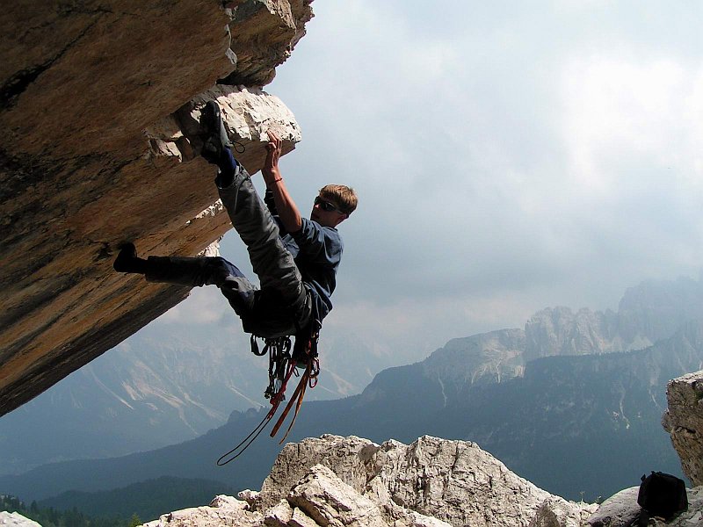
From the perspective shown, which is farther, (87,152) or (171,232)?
(171,232)

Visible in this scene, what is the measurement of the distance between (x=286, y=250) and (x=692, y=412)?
35.0ft

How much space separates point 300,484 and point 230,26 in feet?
26.3

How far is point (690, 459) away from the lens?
11.7 metres

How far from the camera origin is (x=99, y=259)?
21.5 feet

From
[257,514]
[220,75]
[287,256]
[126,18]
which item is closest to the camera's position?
[126,18]

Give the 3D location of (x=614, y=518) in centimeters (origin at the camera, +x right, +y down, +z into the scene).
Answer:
(480, 465, 1006)

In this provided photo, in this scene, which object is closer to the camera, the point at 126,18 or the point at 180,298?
the point at 126,18

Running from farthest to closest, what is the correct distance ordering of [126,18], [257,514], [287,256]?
[257,514], [287,256], [126,18]

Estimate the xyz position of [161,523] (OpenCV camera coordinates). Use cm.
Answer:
(-329, 450, 954)

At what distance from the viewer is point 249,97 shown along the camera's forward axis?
562 cm

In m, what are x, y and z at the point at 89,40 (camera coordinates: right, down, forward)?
(-1.60, -1.36, 3.37)

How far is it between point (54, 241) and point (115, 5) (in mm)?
3039

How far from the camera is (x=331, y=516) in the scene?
9148mm

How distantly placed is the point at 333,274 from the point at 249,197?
1870 millimetres

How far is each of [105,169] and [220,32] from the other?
5.73ft

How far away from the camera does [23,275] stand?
5.62m

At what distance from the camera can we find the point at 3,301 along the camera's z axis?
5828 millimetres

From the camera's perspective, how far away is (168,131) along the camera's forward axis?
190 inches

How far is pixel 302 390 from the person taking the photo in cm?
664

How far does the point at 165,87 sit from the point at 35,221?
1879 millimetres

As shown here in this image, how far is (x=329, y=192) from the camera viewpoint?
625 centimetres

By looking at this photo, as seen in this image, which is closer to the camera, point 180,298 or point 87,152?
point 87,152
